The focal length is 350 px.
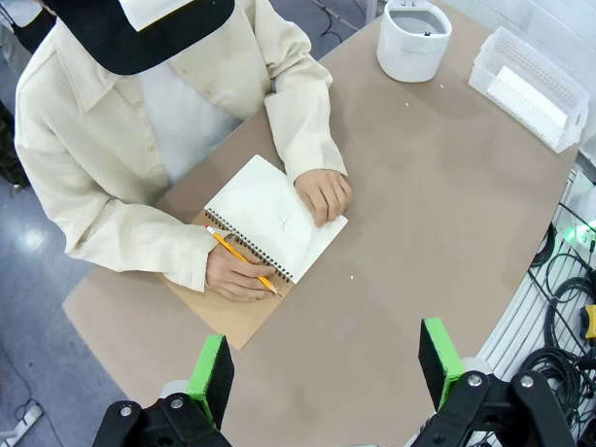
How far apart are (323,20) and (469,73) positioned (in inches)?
64.49

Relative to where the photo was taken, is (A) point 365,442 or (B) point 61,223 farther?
(B) point 61,223

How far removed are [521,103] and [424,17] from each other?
0.914 feet

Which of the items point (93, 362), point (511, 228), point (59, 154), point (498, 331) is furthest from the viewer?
point (93, 362)

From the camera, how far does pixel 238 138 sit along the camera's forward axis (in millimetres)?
648

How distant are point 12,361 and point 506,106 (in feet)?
7.387

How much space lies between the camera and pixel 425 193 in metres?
0.602

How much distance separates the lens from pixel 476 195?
0.599m

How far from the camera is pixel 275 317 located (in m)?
0.536

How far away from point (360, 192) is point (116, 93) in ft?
1.410

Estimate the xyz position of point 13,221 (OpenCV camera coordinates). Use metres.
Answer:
(-1.622, -0.021, 1.537)

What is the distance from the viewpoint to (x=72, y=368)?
4.207 ft

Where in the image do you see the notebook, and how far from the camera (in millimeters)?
(273, 217), 591 millimeters

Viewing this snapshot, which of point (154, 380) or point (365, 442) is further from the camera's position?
point (154, 380)

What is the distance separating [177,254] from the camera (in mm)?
516

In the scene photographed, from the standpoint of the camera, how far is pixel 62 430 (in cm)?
117.4

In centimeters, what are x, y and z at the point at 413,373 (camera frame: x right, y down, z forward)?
(18.3, 23.6, 50.0)

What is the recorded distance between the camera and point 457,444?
0.222ft
